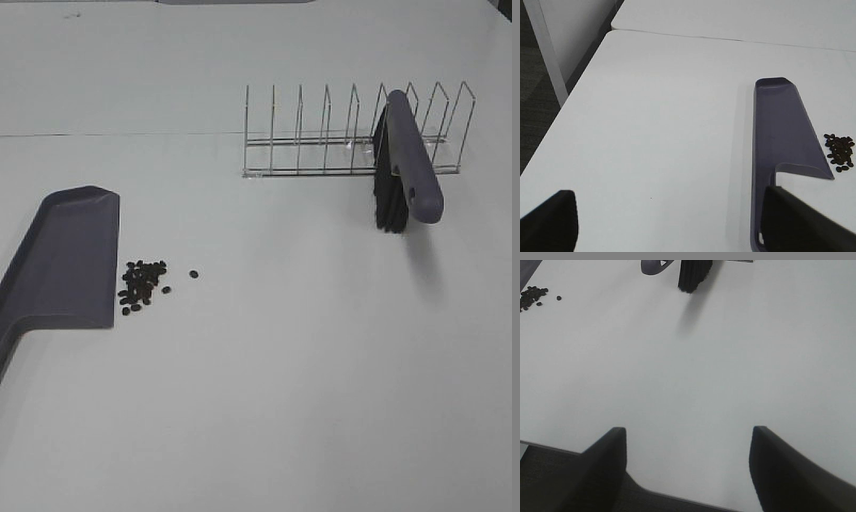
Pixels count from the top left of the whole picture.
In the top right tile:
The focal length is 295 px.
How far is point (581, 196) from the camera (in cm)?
42.9
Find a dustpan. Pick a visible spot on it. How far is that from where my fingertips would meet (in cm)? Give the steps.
Where the fingertips would meet: pixel (668, 208), depth ≈ 12.1 cm
Dustpan: pixel (780, 128), depth ≈ 52.3 cm
Ahead = object depth − fingertip depth = 52.3 − 12.1 = 40.2 cm
Right of the fingertips ≈ 19.8 cm
Down from the fingertips ≈ -3.6 cm
Straight-line distance = √(ahead² + right² + down²) = √(40.2² + 19.8² + (-3.6)²) = 45.0 cm
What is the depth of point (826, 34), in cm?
72.0
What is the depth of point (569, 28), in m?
0.595
